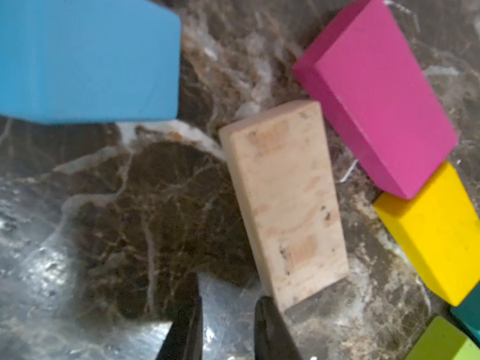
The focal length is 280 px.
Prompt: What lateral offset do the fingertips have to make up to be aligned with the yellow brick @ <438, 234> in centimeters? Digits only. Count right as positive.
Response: 8.2

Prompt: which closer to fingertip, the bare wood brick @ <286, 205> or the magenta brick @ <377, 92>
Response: bare wood brick

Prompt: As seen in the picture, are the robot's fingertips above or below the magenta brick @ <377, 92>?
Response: below

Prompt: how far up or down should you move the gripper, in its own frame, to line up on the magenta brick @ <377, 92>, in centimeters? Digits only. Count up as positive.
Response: 6.6

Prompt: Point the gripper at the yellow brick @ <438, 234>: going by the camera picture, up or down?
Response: up

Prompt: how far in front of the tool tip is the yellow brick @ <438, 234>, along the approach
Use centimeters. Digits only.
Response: 2.0

